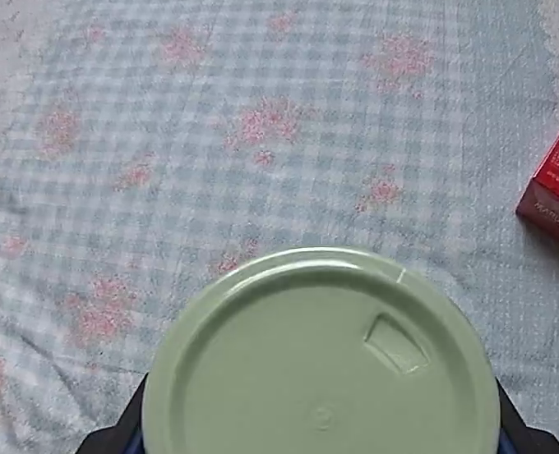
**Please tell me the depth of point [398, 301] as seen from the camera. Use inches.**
3.9 inches

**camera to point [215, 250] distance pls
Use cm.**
30.2 centimeters

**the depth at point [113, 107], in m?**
0.360 meters

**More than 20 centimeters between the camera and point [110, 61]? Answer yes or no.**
yes

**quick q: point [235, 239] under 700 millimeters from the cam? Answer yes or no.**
yes

